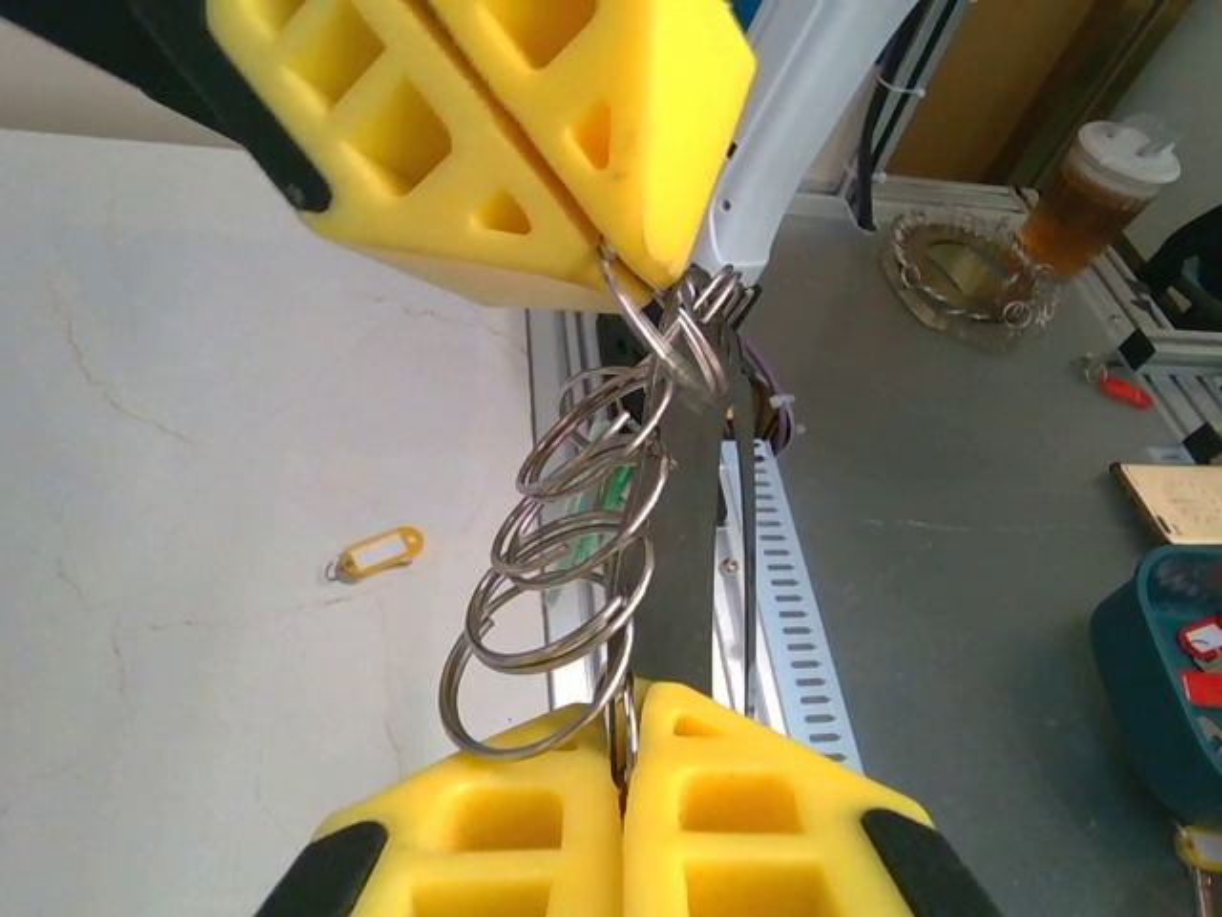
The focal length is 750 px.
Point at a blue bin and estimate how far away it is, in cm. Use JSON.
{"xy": [1173, 591], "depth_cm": 50.7}
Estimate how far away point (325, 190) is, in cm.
8.9
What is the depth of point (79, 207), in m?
0.58
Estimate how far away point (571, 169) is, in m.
0.08
